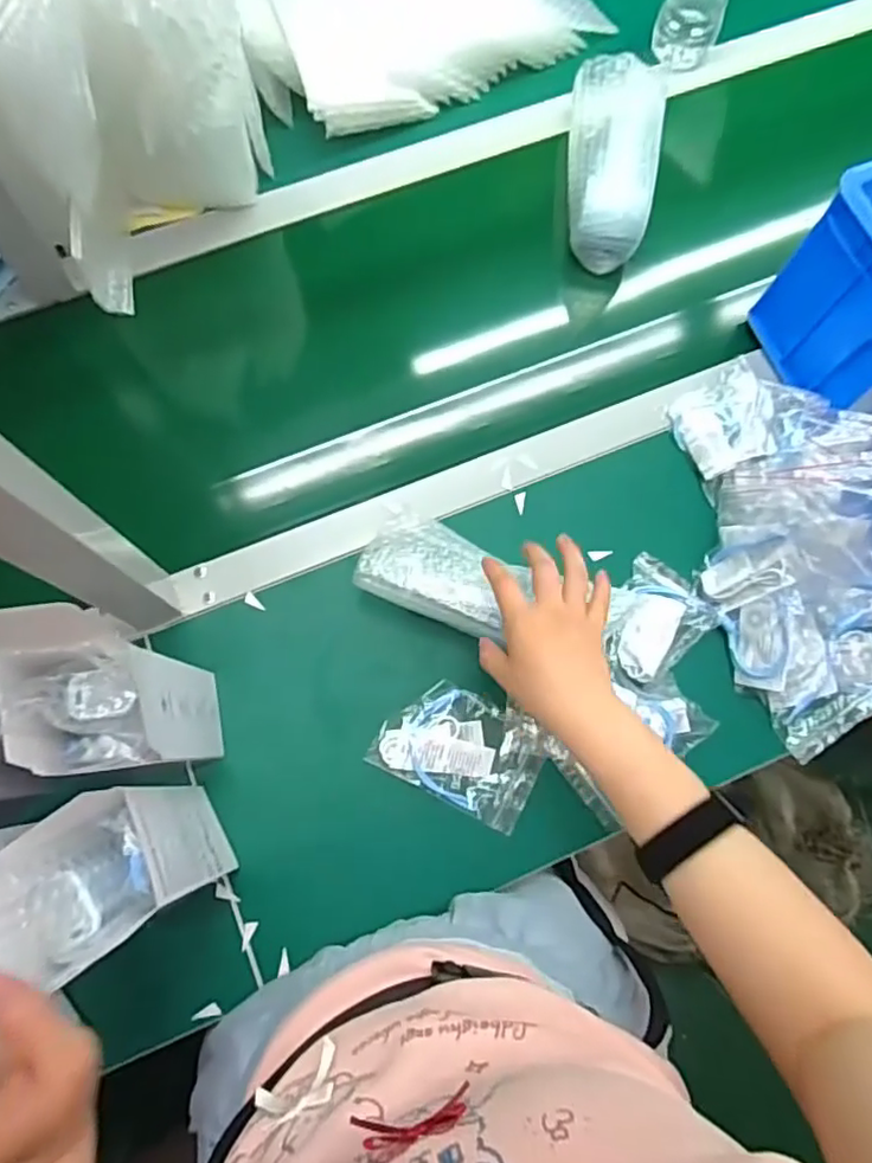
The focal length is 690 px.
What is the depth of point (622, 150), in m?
0.646
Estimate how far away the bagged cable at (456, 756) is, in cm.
57.1
